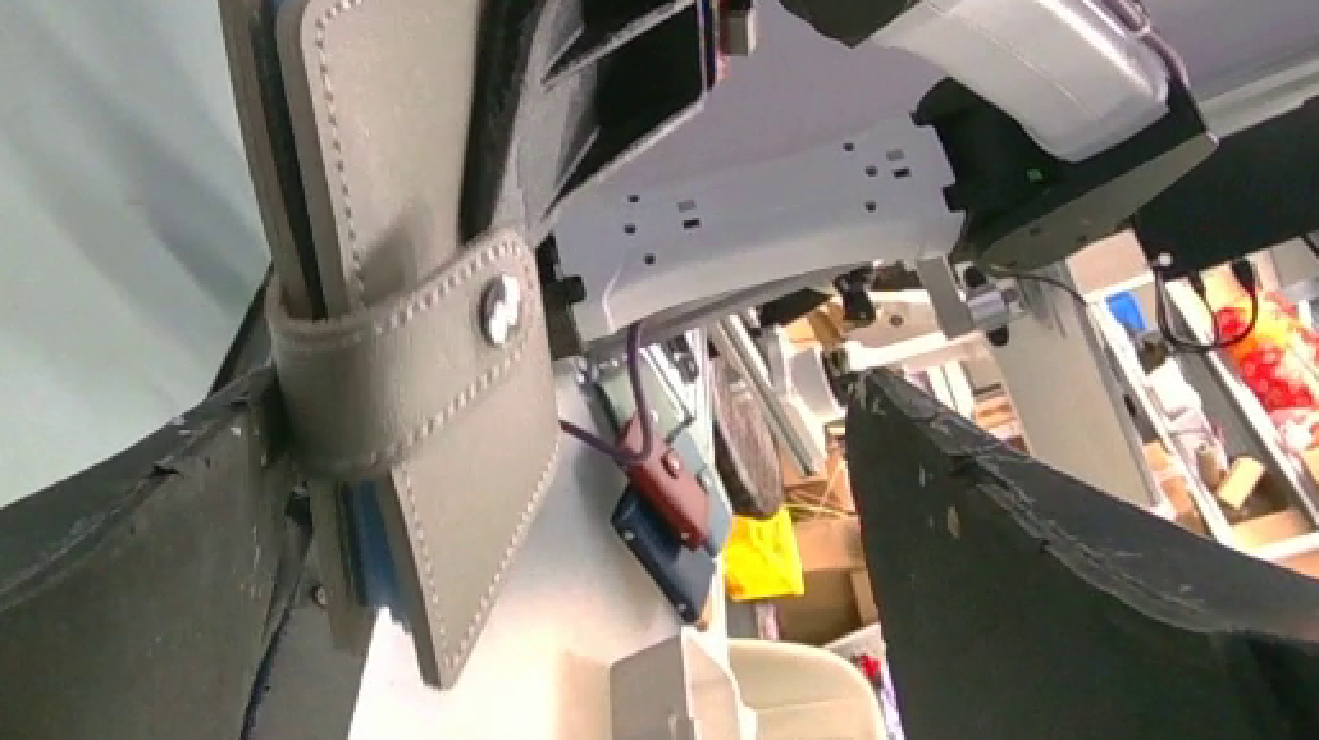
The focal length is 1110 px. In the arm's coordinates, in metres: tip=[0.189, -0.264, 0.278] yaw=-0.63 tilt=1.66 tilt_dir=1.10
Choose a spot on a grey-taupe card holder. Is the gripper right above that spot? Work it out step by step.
Grey-taupe card holder: pixel (408, 334)
Where the gripper would land: (495, 419)
Gap right in the image ≈ -0.023 m
Gap up in the image ≈ -0.004 m
Image right, in the arm's axes = (cos(yaw), sin(yaw)) = (cos(-0.63), sin(-0.63)) = (0.808, -0.589)
Image up, in the arm's axes = (-sin(yaw), cos(yaw)) = (0.589, 0.808)
Move = gap right · image right + gap up · image up = -0.023 · (0.808, -0.589) + (-0.004) · (0.589, 0.808) = (-0.021, 0.010) m
New position = tip + move = (0.189, -0.264) + (-0.021, 0.010) = (0.168, -0.254) m
Length of the move = √((-0.021)² + 0.010²) = 0.023 m
Lined up (within 0.02 m)? 0.023 ≥ 0.02, so no
